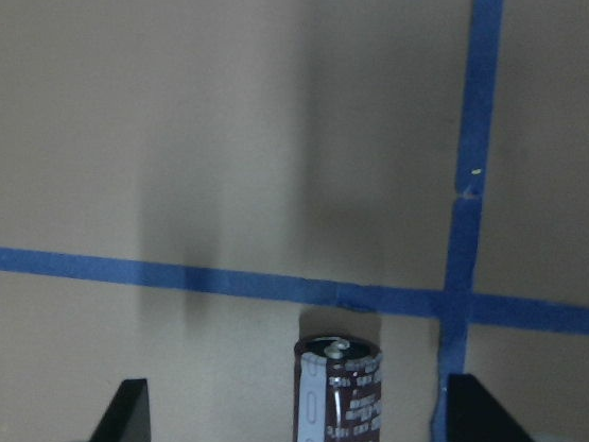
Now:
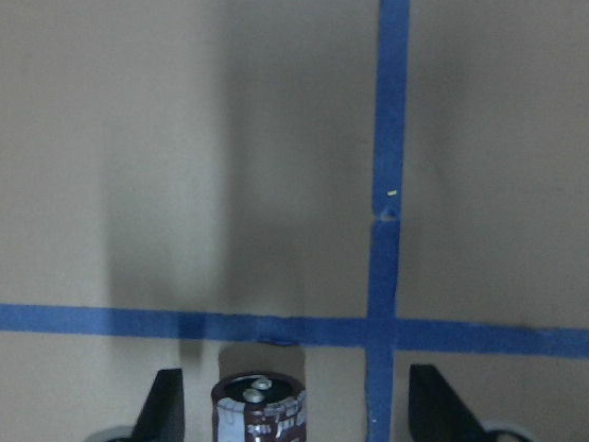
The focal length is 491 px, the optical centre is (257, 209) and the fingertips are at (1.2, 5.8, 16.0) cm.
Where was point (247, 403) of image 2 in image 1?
[329, 358]
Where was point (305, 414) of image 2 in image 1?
[381, 374]
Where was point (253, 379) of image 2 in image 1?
[331, 340]
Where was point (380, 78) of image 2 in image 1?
[471, 59]
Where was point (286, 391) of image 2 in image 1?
[365, 351]
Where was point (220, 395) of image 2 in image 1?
[302, 350]
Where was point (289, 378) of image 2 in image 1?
[366, 341]
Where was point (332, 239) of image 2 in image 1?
[413, 214]
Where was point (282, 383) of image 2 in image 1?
[360, 345]
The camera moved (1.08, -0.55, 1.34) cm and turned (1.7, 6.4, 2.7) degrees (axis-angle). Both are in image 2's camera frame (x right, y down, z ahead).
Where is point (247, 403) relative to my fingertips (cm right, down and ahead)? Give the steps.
In image 1: (329, 358)
Lens distortion: small
Without the rotation = (329, 358) rotated by (-1.7, -6.4, -2.7) degrees = (281, 370)
Disparity in x = 281 - 247 = 34 px
Pixels from centre = 281 - 257 = 24 px
Depth = (focal length × move right - pixels from centre × move ahead) / disparity = (491 × 1.08 - 24 × 1.34) / 34 = (530.28 - 32.16) / 34 = 498.12 / 34 = 14.7 cm
Right of the camera = (x - centre x) × depth / focal length = (247 - 257) × 14.7 / 491 = -0.3 cm
Down from the camera = (y - centre y) × depth / focal length = (403 - 209) × 14.7 / 491 = 5.8 cm
From the fingertips = (right, down, depth) - fingertips = (-0.3, 5.8, 14.7) - (1.2, 5.8, 16.0) = (-1.5, 0.0, -1.3) cm
Would closing now pinch that exact spot? yes
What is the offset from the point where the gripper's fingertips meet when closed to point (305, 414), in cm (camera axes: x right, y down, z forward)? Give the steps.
In image 1: (381, 374)
Lens distortion: small
Without the rotation = (381, 374) rotated by (-1.7, -6.4, -2.7) degrees = (333, 382)
Disparity in y = 382 - 414 = -32 px
Pixels from centre = 382 - 209 = 173 px
Depth = (focal length × move down - pixels from centre × move ahead) / disparity = (491 × (-0.55) - 173 × 1.34) / (-32) = (-270.05 - 231.82) / (-32) = -501.87 / (-32) = 15.7 cm
Right of the camera = (x - centre x) × depth / focal length = (305 - 257) × 15.7 / 491 = 1.5 cm
Down from the camera = (y - centre y) × depth / focal length = (414 - 209) × 15.7 / 491 = 6.6 cm
From the fingertips = (right, down, depth) - fingertips = (1.5, 6.6, 15.7) - (1.2, 5.8, 16.0) = (0.3, 0.8, -0.3) cm
Would closing now pinch that exact spot? yes
